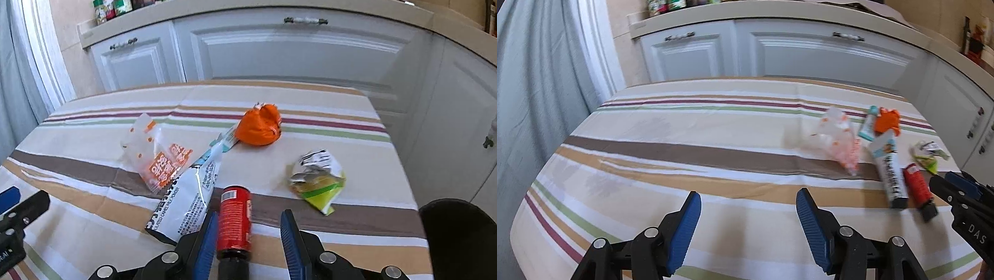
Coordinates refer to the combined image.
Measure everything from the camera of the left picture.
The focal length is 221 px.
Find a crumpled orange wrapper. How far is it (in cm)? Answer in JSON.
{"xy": [259, 126], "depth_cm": 20.8}
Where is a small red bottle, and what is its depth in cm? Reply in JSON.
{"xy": [235, 222], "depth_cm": 14.0}
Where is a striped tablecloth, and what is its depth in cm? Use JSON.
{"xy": [374, 256], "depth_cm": 12.9}
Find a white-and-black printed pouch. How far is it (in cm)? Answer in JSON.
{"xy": [187, 208], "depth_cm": 14.4}
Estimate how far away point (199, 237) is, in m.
0.092
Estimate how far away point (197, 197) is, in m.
0.154
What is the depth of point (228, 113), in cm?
28.8
